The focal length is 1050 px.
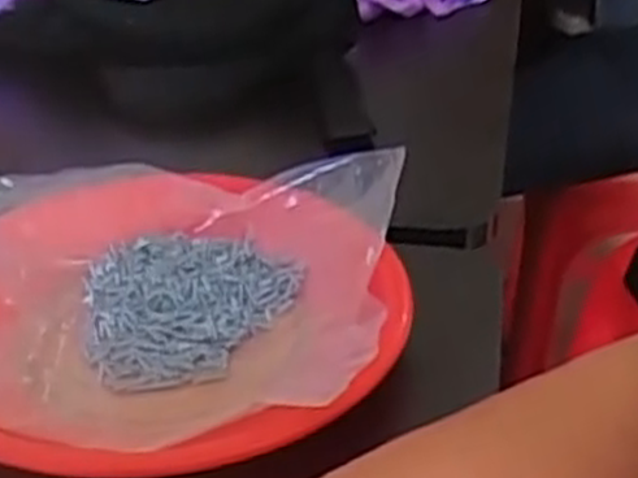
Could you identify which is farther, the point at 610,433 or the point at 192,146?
the point at 192,146

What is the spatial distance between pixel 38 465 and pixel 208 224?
0.204m

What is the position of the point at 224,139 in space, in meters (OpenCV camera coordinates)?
(-0.067, -0.069, 0.736)

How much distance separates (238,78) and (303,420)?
14.60 inches

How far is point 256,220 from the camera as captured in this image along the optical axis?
549 mm

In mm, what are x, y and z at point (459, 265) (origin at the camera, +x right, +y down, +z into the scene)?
(74, 15, 565)

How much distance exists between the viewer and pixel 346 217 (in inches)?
21.27

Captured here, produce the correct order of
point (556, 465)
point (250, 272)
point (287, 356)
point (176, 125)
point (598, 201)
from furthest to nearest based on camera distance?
1. point (598, 201)
2. point (176, 125)
3. point (250, 272)
4. point (287, 356)
5. point (556, 465)

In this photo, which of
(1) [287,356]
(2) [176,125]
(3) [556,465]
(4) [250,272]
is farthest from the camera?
(2) [176,125]

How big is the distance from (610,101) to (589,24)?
0.115 metres

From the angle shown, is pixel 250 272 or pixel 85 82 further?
pixel 85 82

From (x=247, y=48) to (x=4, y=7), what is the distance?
0.727 feet

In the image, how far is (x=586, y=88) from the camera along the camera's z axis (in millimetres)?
1270

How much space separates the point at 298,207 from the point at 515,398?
0.709 ft

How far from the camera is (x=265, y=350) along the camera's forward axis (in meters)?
0.473

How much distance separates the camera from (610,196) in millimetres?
1280

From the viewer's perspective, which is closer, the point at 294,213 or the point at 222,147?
the point at 294,213

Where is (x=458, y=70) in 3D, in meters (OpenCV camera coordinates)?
(0.109, -0.132, 0.857)

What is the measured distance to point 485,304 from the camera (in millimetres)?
577

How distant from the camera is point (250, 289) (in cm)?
51.1

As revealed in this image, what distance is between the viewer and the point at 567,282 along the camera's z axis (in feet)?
4.499

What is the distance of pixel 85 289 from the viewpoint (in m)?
0.515

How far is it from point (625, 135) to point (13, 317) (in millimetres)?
926
